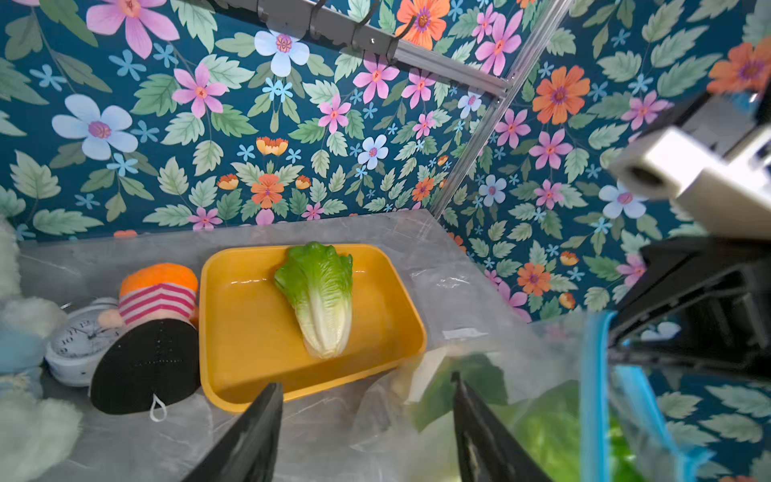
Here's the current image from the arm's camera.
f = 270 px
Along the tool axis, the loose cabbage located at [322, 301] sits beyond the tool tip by 29.0 centimeters.
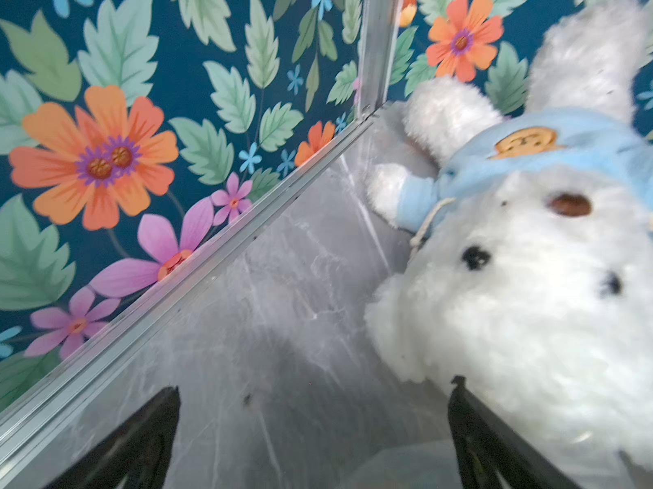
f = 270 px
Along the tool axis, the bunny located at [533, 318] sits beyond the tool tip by 2.3 centimeters.
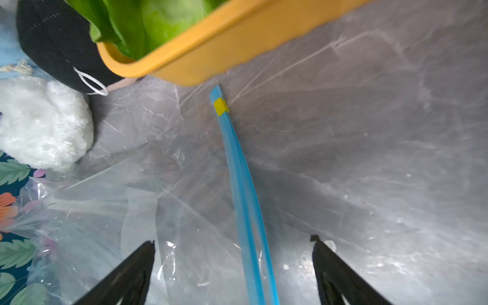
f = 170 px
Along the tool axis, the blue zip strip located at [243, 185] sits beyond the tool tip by 6.1 centimeters.
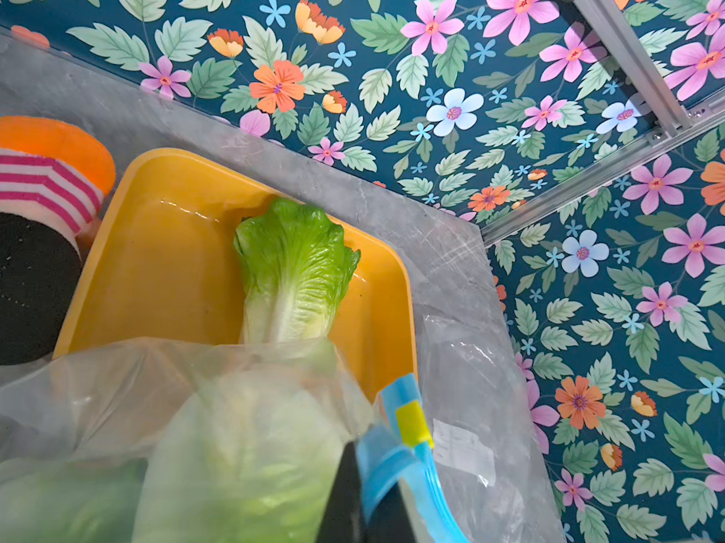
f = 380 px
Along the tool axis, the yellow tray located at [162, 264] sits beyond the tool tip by 27.9 centimeters.
